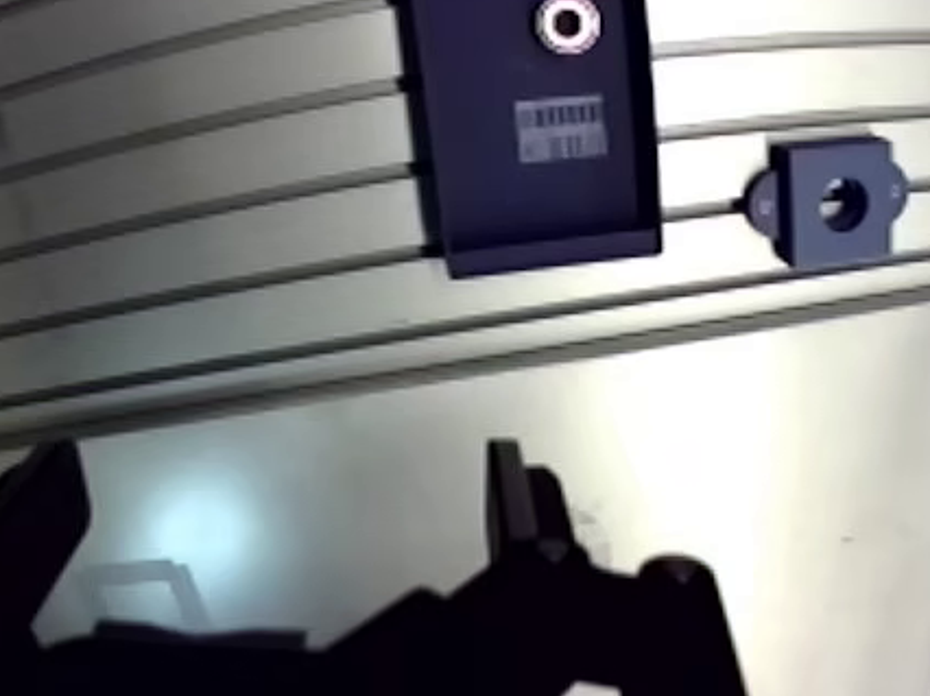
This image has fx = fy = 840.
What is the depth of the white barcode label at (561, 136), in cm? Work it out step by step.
True size ≈ 3.5 cm
Opposite edges: (558, 99), (563, 160)
Size in pixels = √((563 - 558)² + (160 - 99)²) = 61 px
Distance = focal length × true size / size in pixels = 840 × 3.5 / 61 = 48.2 cm
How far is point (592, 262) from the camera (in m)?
0.467
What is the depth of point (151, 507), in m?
0.545
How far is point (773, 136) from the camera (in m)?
0.468
